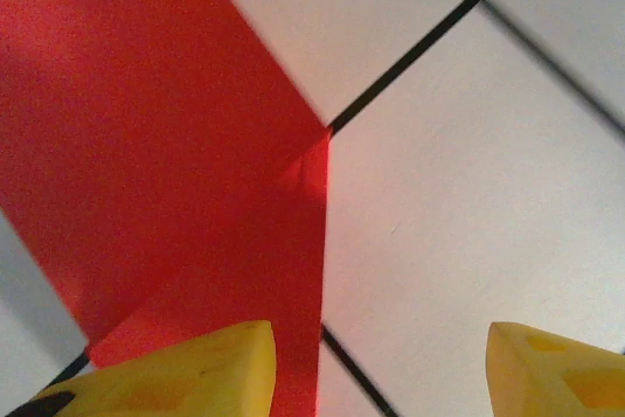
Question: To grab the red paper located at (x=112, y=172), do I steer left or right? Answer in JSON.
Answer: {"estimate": "left"}

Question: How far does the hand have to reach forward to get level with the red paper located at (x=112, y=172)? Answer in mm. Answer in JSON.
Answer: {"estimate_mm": 40}

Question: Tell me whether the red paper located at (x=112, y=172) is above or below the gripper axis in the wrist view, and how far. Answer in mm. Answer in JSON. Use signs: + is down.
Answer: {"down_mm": -19}

